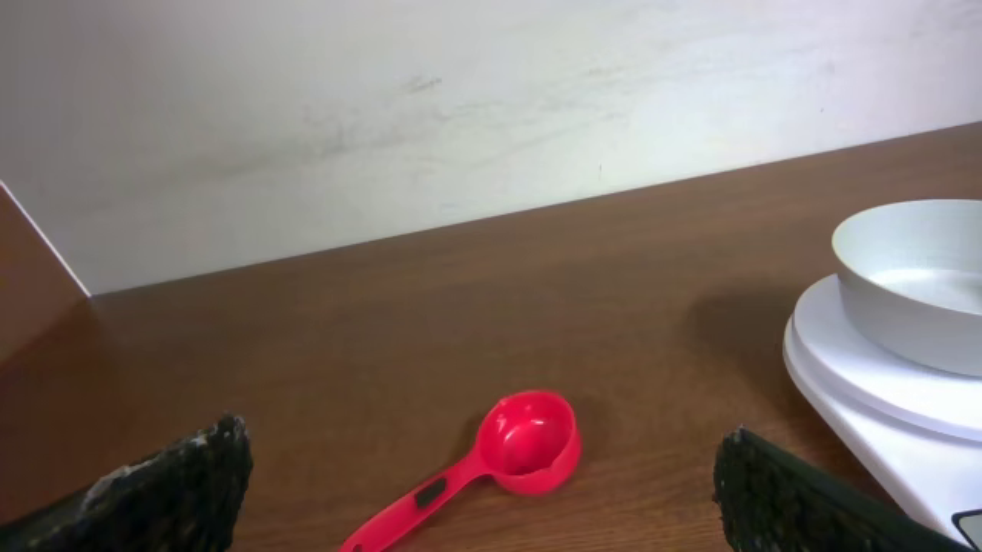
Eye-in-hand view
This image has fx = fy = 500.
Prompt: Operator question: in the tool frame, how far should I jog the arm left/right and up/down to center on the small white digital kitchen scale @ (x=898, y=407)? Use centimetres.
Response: right: 19.8 centimetres, down: 9.0 centimetres

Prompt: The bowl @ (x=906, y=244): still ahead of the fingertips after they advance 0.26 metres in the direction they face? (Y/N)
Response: N

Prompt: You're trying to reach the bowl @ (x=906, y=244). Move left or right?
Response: right

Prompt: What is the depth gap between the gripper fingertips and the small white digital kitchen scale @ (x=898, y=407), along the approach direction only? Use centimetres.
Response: 11.7 centimetres

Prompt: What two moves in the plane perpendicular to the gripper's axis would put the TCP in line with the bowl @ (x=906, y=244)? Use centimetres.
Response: right: 25.1 centimetres, down: 4.2 centimetres

